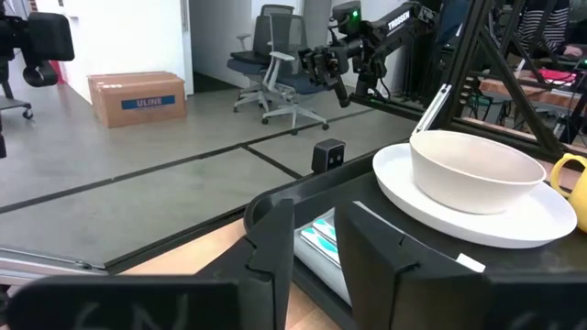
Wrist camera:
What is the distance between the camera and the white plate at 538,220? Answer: about 369 millimetres
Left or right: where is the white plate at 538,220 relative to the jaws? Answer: right
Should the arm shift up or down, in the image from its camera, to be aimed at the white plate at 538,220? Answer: down
